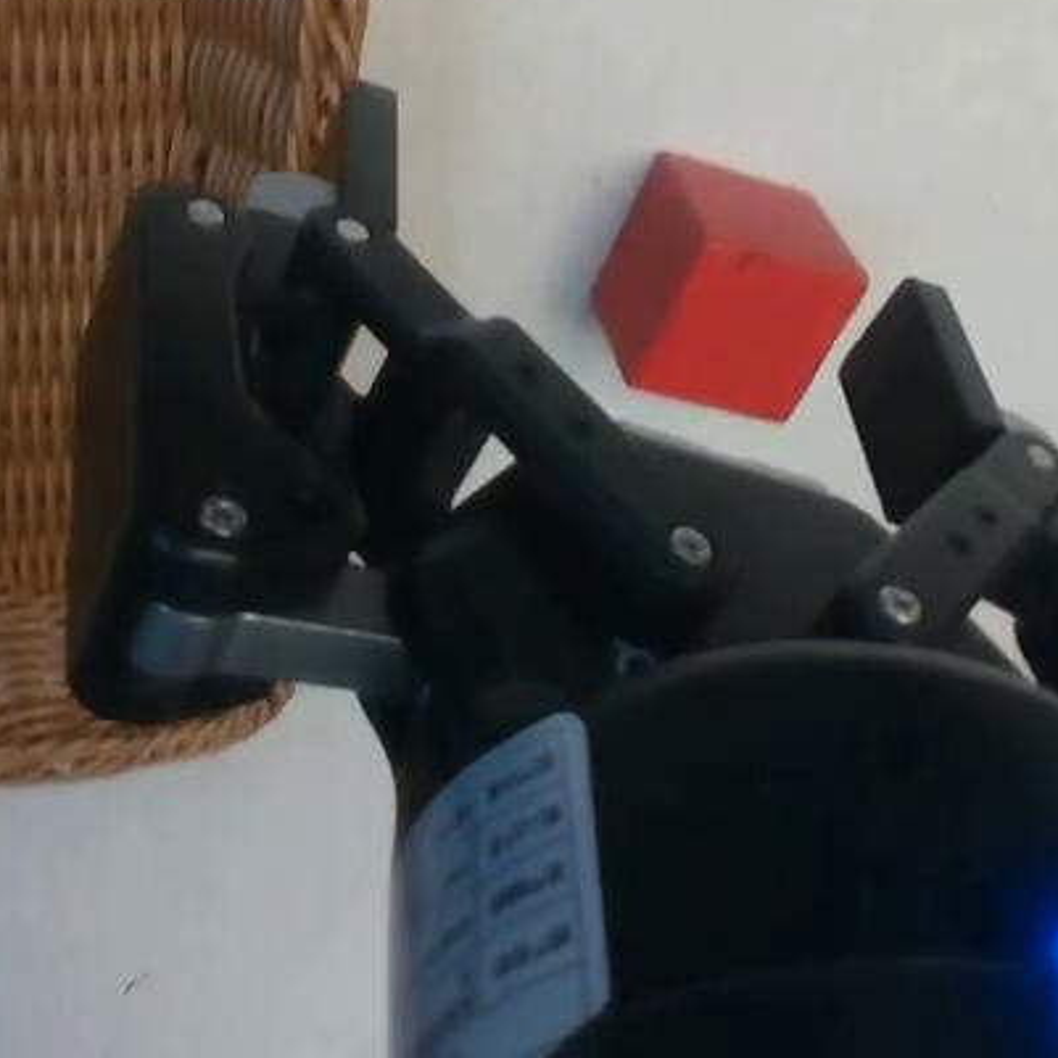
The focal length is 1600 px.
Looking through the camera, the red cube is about 16.2 in away.
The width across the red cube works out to 2.7 in.
